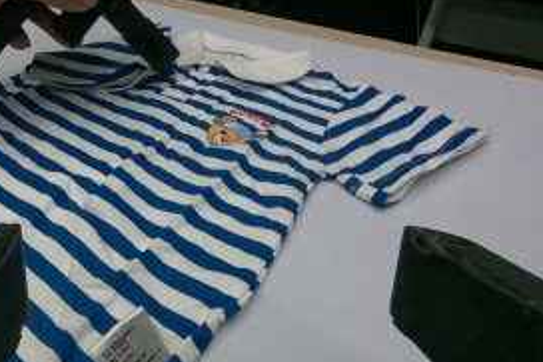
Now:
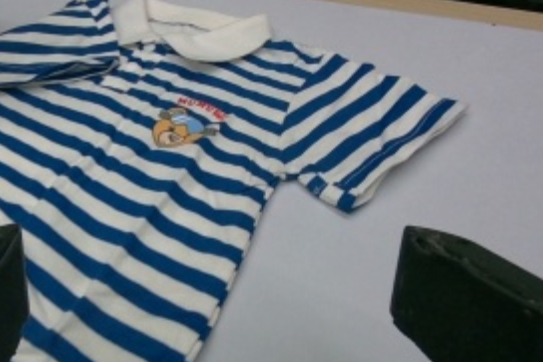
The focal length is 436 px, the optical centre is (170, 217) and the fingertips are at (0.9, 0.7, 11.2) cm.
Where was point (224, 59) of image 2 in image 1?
[272, 81]
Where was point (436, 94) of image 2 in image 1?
[461, 123]
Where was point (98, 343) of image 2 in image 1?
[159, 285]
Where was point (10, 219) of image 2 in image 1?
[82, 188]
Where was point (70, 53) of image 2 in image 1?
[135, 68]
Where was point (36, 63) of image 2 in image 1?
[105, 73]
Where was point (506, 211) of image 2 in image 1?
[523, 218]
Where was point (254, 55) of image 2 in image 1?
[297, 81]
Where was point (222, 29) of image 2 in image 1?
[269, 59]
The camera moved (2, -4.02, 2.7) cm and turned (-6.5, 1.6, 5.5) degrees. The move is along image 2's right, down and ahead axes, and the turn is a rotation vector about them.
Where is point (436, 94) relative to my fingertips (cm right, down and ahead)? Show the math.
Match in image 1: (461, 123)
Lens distortion: small
Without the rotation = (461, 123) rotated by (6.5, -1.6, -5.5) degrees = (441, 44)
Shift in y = 44 − 94 = -50 px
Pixels from centre = 44 − 217 = -173 px
Depth = (focal length × move down − pixels from centre × move ahead) / shift = (436 × (-4.02) − (-173) × 2.7) / (-50) = (-1752.72 − (-467.1)) / (-50) = -1285.62 / (-50) = 25.7 cm
Right of the camera ≈ 15.9 cm
Down from the camera ≈ -7.3 cm
Offset = (right, down, depth) − fingertips = (15.9, -7.3, 25.7) − (0.9, 0.7, 11.2) = (15.0, -8.0, 14.5) cm
Between the fingers? no
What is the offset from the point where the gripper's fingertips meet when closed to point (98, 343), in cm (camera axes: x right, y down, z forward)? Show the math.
Match in image 1: (159, 285)
Lens distortion: small
Without the rotation = (159, 285) rotated by (6.5, -1.6, -5.5) degrees = (151, 236)
Shift in y = 236 − 343 = -107 px
Pixels from centre = 236 − 217 = 19 px
Depth = (focal length × move down − pixels from centre × move ahead) / shift = (436 × (-4.02) − 19 × 2.7) / (-107) = (-1752.72 − 51.3) / (-107) = -1804.02 / (-107) = 16.9 cm
Right of the camera = (x − centre x) × depth / focal length = (98 − 170) × 16.9 / 436 = -2.8 cm
Down from the camera = (y − centre y) × depth / focal length = (343 − 217) × 16.9 / 436 = 4.9 cm
Offset = (right, down, depth) − fingertips = (-2.8, 4.9, 16.9) − (0.9, 0.7, 11.2) = (-3.7, 4.2, 5.7) cm
Between the fingers? no
